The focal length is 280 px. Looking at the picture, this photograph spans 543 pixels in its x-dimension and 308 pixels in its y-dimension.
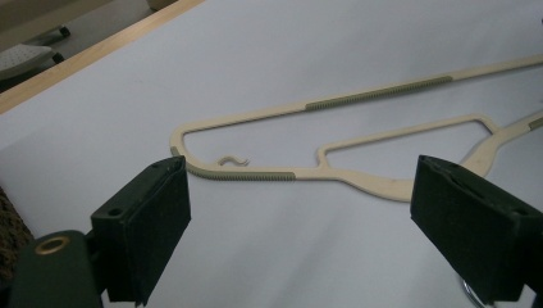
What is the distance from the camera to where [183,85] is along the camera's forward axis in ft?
1.058

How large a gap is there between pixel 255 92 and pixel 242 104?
2.1 centimetres

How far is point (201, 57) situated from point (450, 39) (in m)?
0.301

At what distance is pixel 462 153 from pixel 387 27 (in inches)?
8.16

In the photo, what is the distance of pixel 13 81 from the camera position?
1448mm

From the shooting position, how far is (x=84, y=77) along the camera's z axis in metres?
0.353

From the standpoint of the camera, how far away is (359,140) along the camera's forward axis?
0.800 ft

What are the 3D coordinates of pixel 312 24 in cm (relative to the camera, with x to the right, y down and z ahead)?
(5.6, -17.8, 37.9)

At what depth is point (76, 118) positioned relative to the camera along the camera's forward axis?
1.000 feet

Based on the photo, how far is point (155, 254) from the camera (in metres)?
0.076

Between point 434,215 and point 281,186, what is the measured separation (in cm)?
14.6

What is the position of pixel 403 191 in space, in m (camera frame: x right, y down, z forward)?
(0.099, 0.028, 0.207)

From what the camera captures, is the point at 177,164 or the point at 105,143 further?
the point at 105,143

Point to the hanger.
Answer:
(378,184)

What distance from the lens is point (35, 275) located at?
0.053 metres

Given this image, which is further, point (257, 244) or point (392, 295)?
point (257, 244)

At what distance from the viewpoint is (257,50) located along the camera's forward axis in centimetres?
35.1

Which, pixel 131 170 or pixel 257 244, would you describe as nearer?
pixel 257 244
